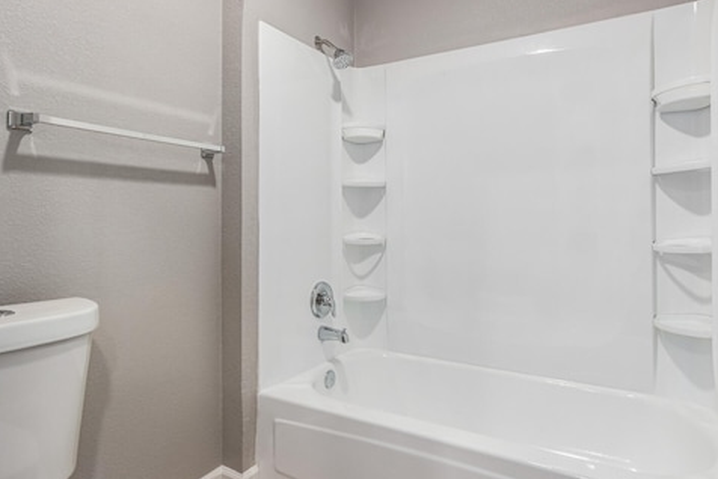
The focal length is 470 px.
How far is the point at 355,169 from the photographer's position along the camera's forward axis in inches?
93.9

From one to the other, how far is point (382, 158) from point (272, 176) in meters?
0.69

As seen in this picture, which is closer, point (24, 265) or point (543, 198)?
point (24, 265)

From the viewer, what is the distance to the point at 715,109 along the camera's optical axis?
1.60m

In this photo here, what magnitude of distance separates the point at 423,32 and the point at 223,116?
1.12 meters

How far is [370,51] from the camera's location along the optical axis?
7.90 ft

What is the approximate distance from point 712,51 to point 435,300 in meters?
1.43

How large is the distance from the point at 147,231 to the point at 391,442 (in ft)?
3.48

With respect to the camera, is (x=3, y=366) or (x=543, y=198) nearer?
(x=3, y=366)

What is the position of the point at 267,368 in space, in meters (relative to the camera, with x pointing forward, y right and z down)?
(1.88, -0.37, 0.51)

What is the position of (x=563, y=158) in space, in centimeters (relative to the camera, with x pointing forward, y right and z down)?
(194, 85, -34)

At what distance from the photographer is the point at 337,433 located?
167 cm

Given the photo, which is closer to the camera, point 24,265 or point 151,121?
point 24,265

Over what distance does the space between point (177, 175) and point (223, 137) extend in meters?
0.27

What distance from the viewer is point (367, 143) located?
2375 mm

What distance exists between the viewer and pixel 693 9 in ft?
5.58

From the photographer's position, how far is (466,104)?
212 centimetres

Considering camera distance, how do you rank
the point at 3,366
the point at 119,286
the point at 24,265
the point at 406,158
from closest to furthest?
the point at 3,366 < the point at 24,265 < the point at 119,286 < the point at 406,158

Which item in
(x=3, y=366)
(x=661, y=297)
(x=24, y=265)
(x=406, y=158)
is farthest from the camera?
(x=406, y=158)

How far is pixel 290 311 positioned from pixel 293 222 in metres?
0.38

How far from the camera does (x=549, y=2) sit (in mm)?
1963

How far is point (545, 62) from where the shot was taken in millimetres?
1945

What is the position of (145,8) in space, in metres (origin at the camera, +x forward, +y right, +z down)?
(1.48, -0.71, -0.77)
